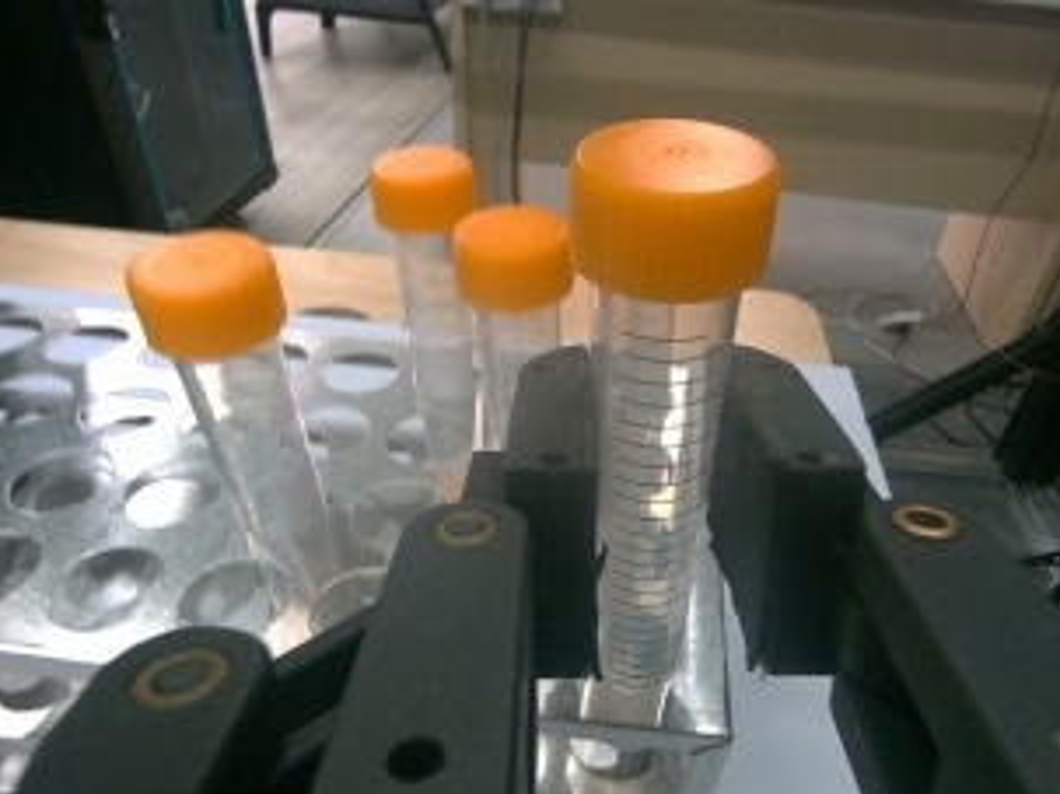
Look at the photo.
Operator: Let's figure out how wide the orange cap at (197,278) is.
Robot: ~0.8 in
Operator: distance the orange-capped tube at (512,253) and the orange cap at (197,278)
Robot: ~1.9 in
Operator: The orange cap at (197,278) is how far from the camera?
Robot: ~4.4 in
